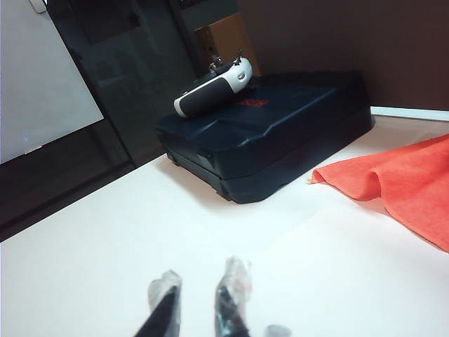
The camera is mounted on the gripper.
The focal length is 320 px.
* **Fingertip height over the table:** 16.4 cm.
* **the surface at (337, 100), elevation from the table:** 7.4 cm.
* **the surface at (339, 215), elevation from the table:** 0.0 cm.
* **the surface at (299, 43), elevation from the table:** 14.6 cm.
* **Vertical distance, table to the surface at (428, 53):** 10.4 cm.
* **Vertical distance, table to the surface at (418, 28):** 13.6 cm.
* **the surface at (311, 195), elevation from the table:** 0.0 cm.
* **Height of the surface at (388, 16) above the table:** 15.8 cm.
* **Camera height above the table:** 23.0 cm.
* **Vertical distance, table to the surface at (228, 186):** 3.2 cm.
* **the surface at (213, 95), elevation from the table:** 12.4 cm.
